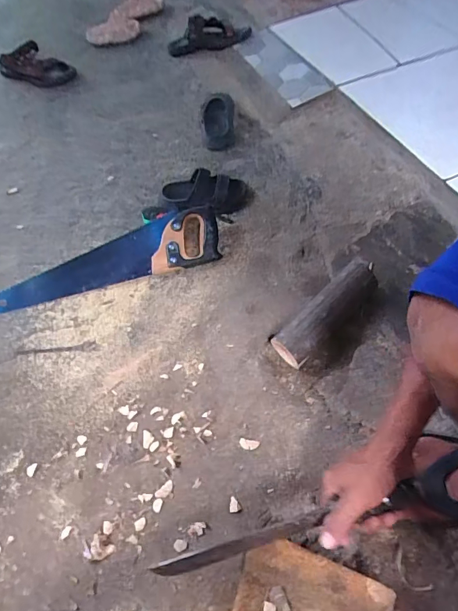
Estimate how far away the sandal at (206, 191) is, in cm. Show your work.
Edge pixels: (163, 187), (250, 195)
True span ≈ 19.3 cm
Span in pixels = √((250 − 163)² + (195 − 187)²) = 87 px
Focal length ≈ 420 px
Depth = focal length × true span ÷ span in pixels = 420 × 19.3 ÷ 87 = 93.2 cm
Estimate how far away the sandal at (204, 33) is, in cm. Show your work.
Edge pixels: (168, 43), (251, 29)
True span ≈ 25.1 cm
Span in pixels = √((251 − 168)² + (43 − 29)²) = 84 px
Depth = focal length × true span ÷ span in pixels = 420 × 25.1 ÷ 84 = 125.5 cm
